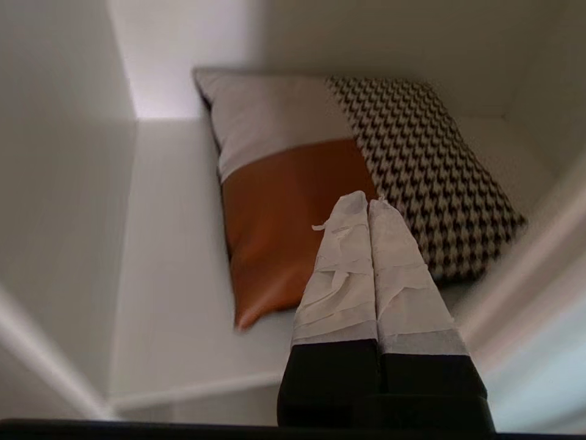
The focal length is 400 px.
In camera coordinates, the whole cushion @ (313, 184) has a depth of 50.1 cm.
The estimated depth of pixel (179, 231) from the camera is 57.7 cm.
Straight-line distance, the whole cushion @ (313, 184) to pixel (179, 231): 21.1 cm.
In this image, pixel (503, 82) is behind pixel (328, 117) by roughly 17.6 cm.
